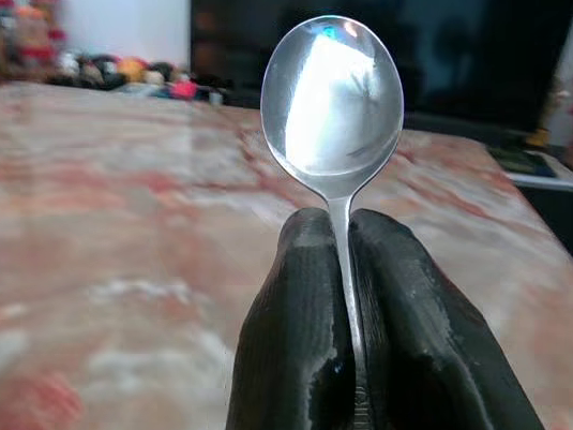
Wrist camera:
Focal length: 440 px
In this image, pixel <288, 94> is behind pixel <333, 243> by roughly 3.9 cm.
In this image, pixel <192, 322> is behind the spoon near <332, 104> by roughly 15.6 cm.
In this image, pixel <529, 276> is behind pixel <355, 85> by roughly 23.7 cm.
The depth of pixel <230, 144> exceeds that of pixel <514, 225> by 15.8 cm.
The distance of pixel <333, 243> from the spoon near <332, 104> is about 5.1 cm.
